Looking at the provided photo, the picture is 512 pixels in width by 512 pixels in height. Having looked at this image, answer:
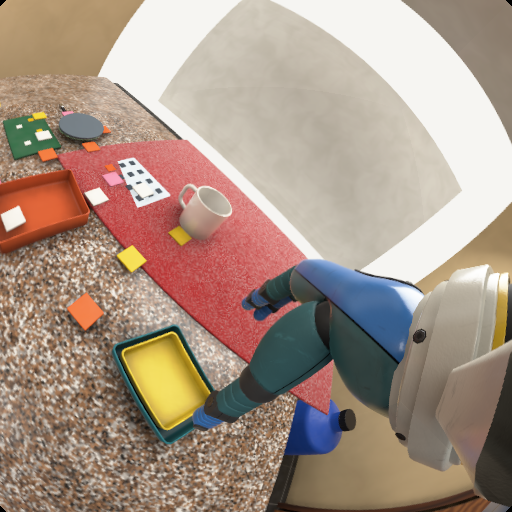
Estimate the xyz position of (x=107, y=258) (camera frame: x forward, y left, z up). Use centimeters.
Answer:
(32.5, 26.8, -0.5)

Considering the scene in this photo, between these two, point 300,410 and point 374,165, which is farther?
point 374,165

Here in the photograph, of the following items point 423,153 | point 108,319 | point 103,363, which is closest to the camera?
point 103,363

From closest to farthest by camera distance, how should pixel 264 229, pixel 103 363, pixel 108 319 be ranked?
pixel 103 363, pixel 108 319, pixel 264 229

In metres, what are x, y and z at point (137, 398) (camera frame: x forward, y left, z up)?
(0.210, 0.156, -0.188)

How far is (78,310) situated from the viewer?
23.2 cm

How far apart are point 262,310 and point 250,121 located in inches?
132.71

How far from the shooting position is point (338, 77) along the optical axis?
2.153 metres

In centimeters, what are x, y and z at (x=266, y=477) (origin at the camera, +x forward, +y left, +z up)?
(24.8, -1.9, -41.1)

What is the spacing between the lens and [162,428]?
205 mm

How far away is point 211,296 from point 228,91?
11.463 feet

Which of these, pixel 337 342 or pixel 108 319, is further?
pixel 108 319

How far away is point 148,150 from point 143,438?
0.736 metres

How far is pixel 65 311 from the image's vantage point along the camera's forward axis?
224mm

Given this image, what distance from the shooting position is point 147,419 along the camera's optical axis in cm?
20.5

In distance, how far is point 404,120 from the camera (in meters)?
2.134

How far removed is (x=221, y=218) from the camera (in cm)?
48.0

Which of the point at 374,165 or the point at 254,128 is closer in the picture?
the point at 374,165

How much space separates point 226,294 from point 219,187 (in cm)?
43.8

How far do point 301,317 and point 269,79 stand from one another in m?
3.542

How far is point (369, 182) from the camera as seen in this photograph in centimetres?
274.9

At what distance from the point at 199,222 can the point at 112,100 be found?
2.575 ft

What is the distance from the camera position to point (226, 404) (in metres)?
0.093
